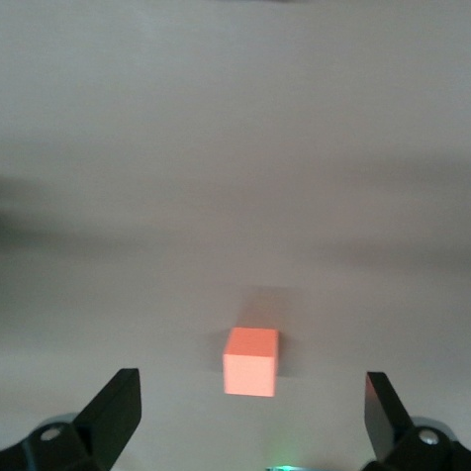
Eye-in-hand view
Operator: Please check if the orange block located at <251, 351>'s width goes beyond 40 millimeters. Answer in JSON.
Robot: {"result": true}
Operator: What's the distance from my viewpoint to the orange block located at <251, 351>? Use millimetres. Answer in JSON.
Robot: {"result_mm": 479}
